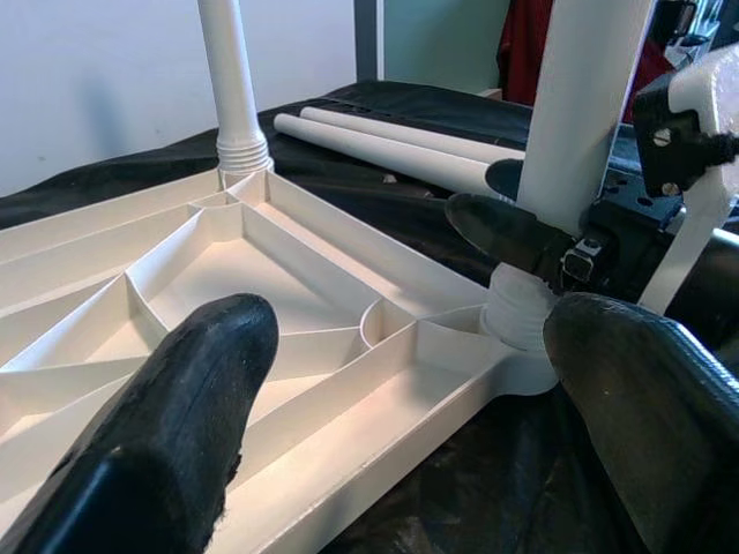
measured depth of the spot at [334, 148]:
21.0in
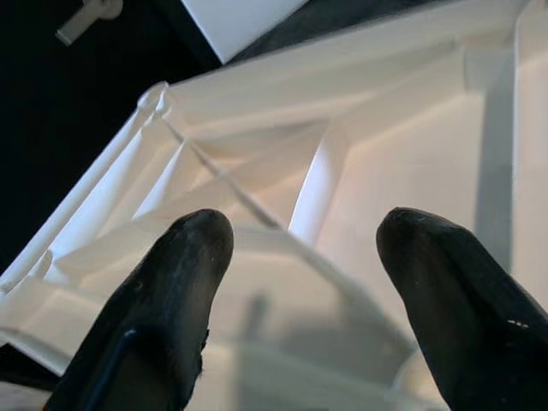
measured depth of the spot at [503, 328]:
2.3in
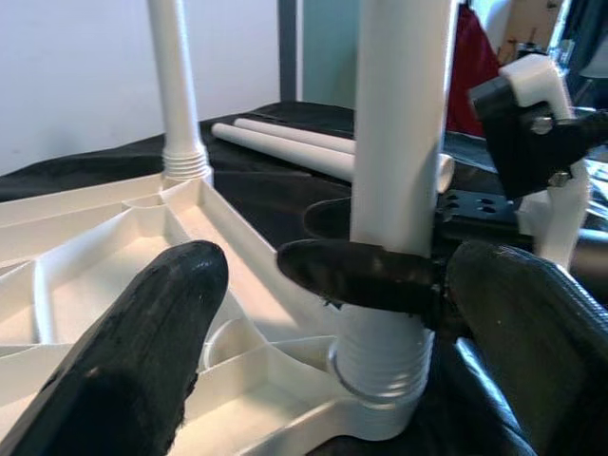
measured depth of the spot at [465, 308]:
3.7in
